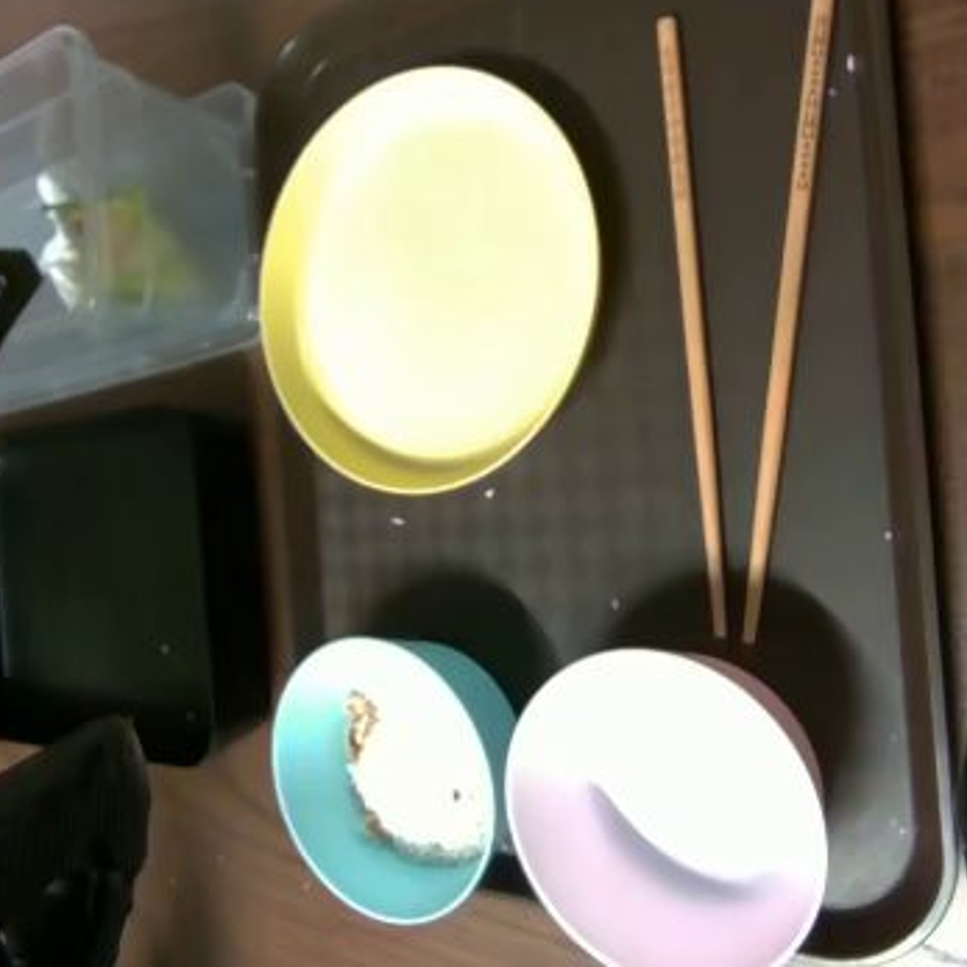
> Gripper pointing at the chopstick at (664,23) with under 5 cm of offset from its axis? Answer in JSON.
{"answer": false}
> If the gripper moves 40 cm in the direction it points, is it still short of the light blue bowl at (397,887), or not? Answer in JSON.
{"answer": false}
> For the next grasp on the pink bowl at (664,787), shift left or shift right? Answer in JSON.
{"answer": "right"}
